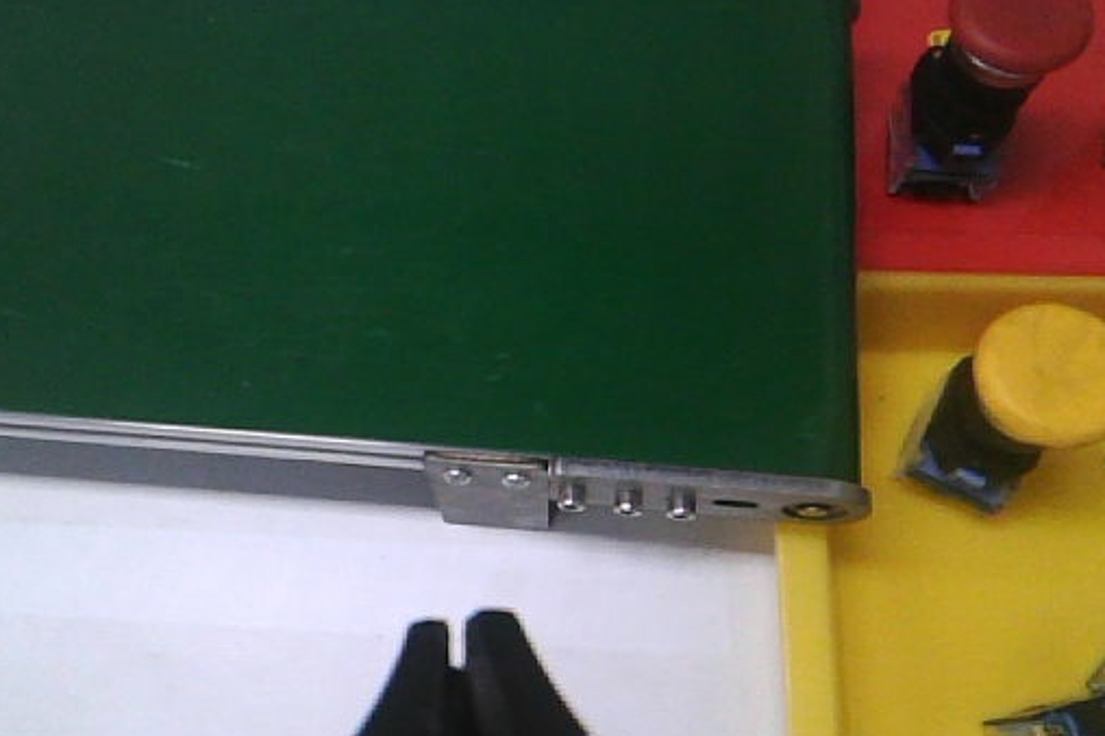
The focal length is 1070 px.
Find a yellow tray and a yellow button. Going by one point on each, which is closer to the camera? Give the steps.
Yellow tray: pixel (951, 617), depth ≈ 32.1 cm
Yellow button: pixel (1053, 369), depth ≈ 26.5 cm
Comparison: 26.5 < 32.1
Answer: yellow button
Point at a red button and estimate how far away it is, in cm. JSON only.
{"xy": [1019, 9], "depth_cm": 29.8}
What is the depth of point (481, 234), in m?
0.296
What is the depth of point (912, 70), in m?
0.382
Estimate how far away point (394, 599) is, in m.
0.336
